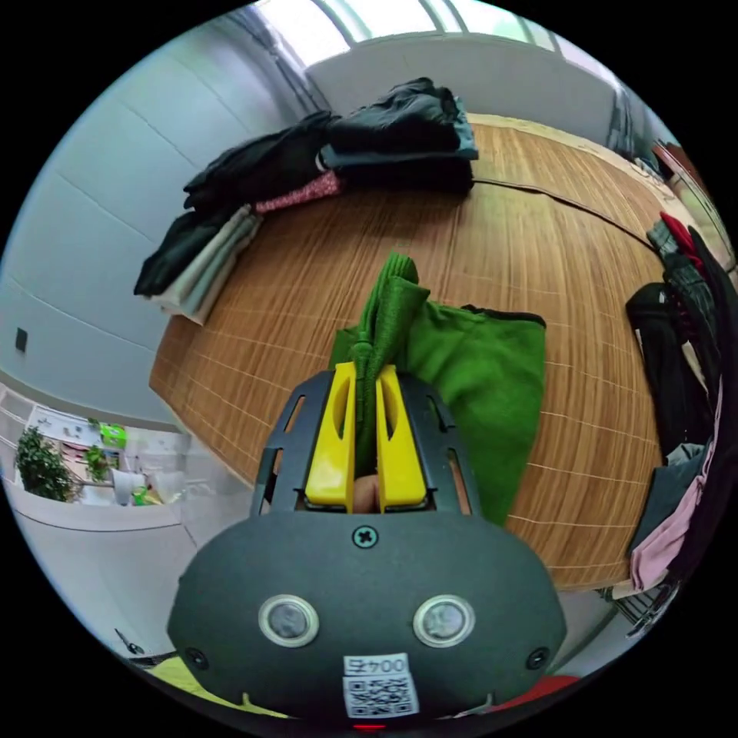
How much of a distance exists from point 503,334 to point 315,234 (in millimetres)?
455

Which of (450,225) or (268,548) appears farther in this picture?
(450,225)

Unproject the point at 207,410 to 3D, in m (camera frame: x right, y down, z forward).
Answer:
(-0.374, 0.083, 0.404)

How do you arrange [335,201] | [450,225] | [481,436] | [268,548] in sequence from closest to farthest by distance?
[268,548], [481,436], [450,225], [335,201]

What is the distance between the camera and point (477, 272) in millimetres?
293

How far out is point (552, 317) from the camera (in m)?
0.24

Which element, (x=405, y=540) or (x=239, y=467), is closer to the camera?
(x=405, y=540)

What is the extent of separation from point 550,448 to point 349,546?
0.922ft

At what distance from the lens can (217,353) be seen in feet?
1.46

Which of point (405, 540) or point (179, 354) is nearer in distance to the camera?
point (405, 540)

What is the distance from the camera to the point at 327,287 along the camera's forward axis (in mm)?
375

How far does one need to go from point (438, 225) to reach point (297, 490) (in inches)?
17.64

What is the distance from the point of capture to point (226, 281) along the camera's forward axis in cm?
52.2

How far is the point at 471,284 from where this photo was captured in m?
0.29

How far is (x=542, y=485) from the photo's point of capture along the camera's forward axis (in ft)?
0.63

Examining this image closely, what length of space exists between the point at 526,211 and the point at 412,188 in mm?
262

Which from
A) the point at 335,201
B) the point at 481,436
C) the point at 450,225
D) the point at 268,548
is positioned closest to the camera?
the point at 268,548

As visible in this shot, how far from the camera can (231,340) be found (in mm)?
435

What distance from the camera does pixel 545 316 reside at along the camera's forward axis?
0.24 metres

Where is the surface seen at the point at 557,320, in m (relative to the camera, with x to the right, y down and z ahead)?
(0.269, -0.077, 0.235)

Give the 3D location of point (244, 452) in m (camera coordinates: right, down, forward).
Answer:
(-0.234, 0.143, 0.340)

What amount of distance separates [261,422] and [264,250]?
468mm

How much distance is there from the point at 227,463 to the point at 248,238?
629mm
